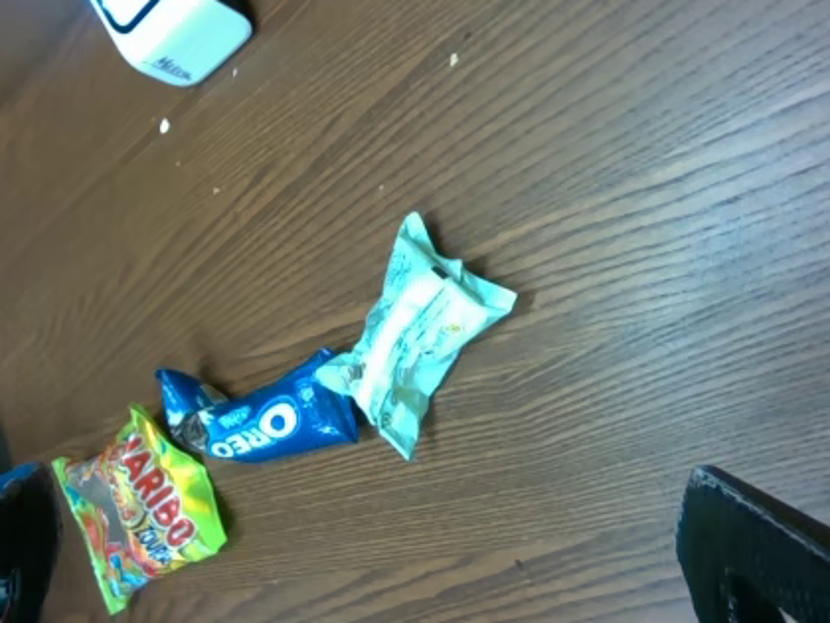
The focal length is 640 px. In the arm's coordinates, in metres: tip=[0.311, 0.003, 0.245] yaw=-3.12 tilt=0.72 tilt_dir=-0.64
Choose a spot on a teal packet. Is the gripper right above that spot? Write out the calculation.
Teal packet: at (439, 305)
Going straight down, the gripper lands at: (676, 333)
Offset right in the image ≈ -0.109 m
Offset up in the image ≈ 0.010 m
Image right, in the arm's axes = (cos(yaw), sin(yaw)) = (cos(-3.12), sin(-3.12)) = (-1.000, -0.022)
Image up, in the arm's axes = (-sin(yaw), cos(yaw)) = (0.022, -1.000)
Move = offset right × image right + offset up × image up = -0.109 × (-1.000, -0.022) + 0.010 × (0.022, -1.000) = (0.109, -0.008) m
Target = tip + move = (0.311, 0.003) + (0.109, -0.008) = (0.420, -0.005) m
Distance to move = √(0.109² + (-0.008)²) = 0.109 m
Lined up (within 0.02 m)? 0.109 ≥ 0.02, so no
